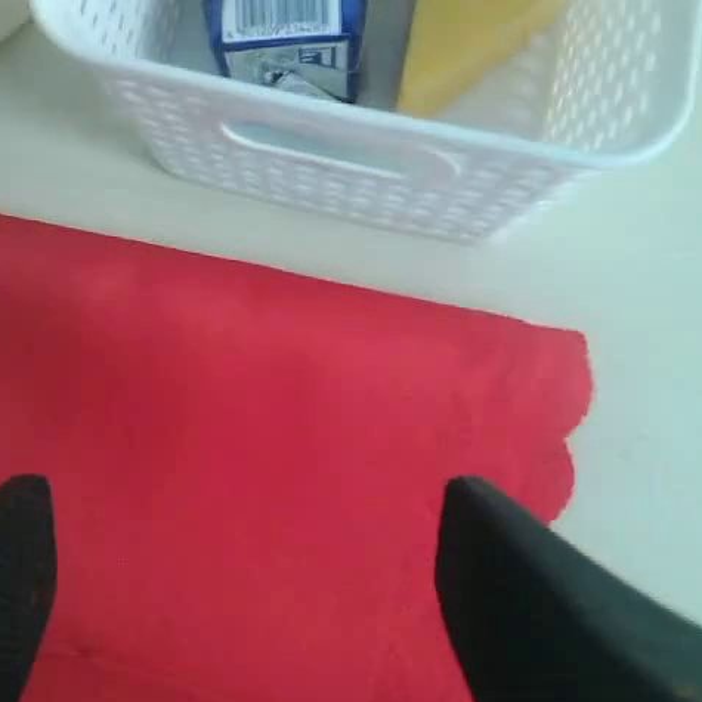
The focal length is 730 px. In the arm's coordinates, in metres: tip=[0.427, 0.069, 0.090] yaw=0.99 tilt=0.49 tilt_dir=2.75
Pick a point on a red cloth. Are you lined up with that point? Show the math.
Red cloth: at (217, 384)
Going straight down, the gripper lands at: (275, 479)
Offset right in the picture ≈ -0.019 m
Offset up in the picture ≈ 0.028 m
Picture right, in the arm's axes = (cos(yaw), sin(yaw)) = (cos(0.99), sin(0.99)) = (0.549, 0.836)
Picture up, in the arm's axes = (-sin(yaw), cos(yaw)) = (-0.836, 0.549)
Move = offset right * picture right + offset up * picture up = -0.019 * (0.549, 0.836) + 0.028 * (-0.836, 0.549) = (-0.034, -0.001) m
New position = tip + move = (0.427, 0.069) + (-0.034, -0.001) = (0.393, 0.068) m
Distance to move = sqrt((-0.034)^2 + (-0.001)^2) = 0.034 m
Lined up (within 0.02 m)? 0.034 >= 0.02, so no
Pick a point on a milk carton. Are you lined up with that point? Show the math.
Milk carton: at (284, 36)
Going straight down, the gripper lands at: (275, 479)
Offset right in the picture ≈ 0.002 m
Offset up in the picture ≈ 0.125 m
Picture right, in the arm's axes = (cos(yaw), sin(yaw)) = (cos(0.99), sin(0.99)) = (0.549, 0.836)
Picture up, in the arm's axes = (-sin(yaw), cos(yaw)) = (-0.836, 0.549)
Move = offset right * picture right + offset up * picture up = 0.002 * (0.549, 0.836) + 0.125 * (-0.836, 0.549) = (-0.103, 0.070) m
New position = tip + move = (0.427, 0.069) + (-0.103, 0.070) = (0.324, 0.139) m
Distance to move = sqrt((-0.103)^2 + 0.070^2) = 0.125 m
Lined up (within 0.02 m)? 0.125 >= 0.02, so no
